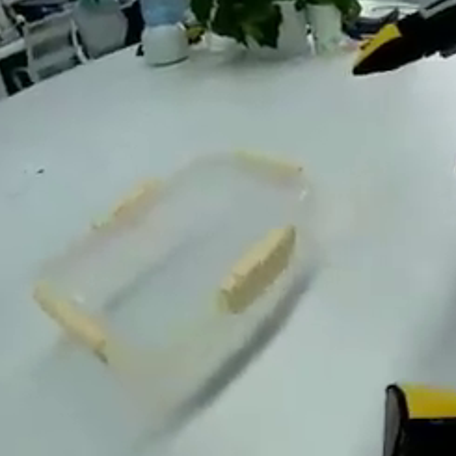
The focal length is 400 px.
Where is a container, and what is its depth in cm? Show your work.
Location: (170, 291)
Edge pixels: (132, 193), (261, 344)
Apparent size = √((261 - 132)² + (344 - 193)²) = 199 px
True size ≈ 13.8 cm
Depth = focal length × true size / apparent size = 400 × 13.8 / 199 = 27.7 cm
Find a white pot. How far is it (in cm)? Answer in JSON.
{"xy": [322, 15], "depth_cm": 70.2}
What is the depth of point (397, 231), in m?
0.298
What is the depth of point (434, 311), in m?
0.225
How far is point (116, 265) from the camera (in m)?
0.330
